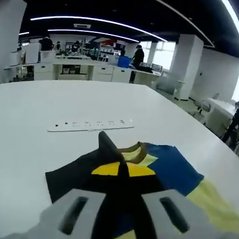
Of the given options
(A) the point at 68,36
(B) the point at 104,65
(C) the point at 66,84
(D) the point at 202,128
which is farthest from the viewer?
(A) the point at 68,36

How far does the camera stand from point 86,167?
22.6cm

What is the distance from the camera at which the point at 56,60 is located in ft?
6.35

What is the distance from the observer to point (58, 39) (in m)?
4.61

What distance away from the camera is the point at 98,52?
4904 millimetres

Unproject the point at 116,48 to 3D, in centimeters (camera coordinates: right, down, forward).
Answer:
(-15.2, -323.0, 452.2)

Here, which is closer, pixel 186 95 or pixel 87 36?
pixel 186 95

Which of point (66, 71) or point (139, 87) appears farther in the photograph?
point (66, 71)

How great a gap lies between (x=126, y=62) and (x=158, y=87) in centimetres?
97.0

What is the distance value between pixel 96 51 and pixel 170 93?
4.30m

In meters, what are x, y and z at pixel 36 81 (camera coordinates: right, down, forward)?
(-0.601, -0.262, 0.642)

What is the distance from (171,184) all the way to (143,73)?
2921mm

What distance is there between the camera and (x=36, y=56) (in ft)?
4.55

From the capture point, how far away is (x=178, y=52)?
3.49m

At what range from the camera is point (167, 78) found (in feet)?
8.21

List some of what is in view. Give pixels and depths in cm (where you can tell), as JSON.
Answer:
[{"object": "long white strip", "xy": [90, 125], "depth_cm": 36.8}, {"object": "collar", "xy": [133, 148], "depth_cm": 31.2}, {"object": "lifted sleeve", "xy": [106, 145]}]

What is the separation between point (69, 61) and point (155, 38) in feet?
18.01

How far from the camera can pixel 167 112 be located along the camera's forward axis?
588mm
